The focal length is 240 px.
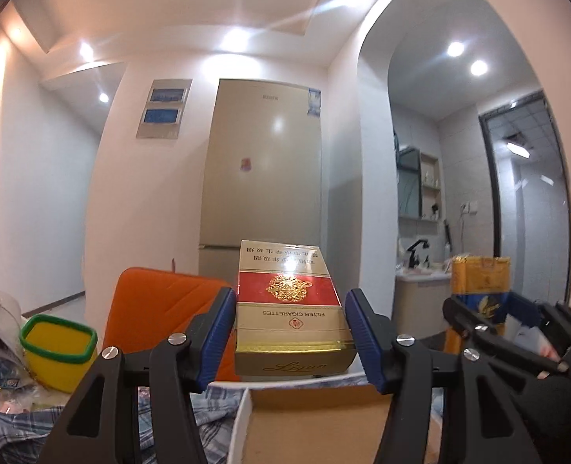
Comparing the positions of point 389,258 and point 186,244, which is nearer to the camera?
point 389,258

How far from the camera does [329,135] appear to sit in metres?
1.630

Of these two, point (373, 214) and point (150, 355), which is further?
point (373, 214)

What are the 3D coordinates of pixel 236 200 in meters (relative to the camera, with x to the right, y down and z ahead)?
(-0.203, -0.129, 0.971)

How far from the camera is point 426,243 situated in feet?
5.004

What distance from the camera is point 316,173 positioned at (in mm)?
1060

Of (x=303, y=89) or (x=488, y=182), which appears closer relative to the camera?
(x=303, y=89)

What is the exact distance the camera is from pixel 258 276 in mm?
127

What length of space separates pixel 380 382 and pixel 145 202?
1589mm

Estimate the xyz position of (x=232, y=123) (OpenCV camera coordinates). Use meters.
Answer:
(-0.237, -0.484, 0.980)

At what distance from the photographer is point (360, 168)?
1.226m

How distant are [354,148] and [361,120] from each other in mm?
174

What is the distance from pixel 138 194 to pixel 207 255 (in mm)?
813

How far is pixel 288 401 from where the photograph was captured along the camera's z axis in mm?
290

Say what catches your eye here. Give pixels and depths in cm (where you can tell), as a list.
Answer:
- orange cushion (160, 306): 46.8 cm
- open cardboard box (313, 431): 23.7 cm
- small yellow tub (58, 353)
- tall fridge (264, 165): 100.6 cm

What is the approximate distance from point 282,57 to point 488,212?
81.66 inches

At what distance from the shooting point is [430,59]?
1.201 metres

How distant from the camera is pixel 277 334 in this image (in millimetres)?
97
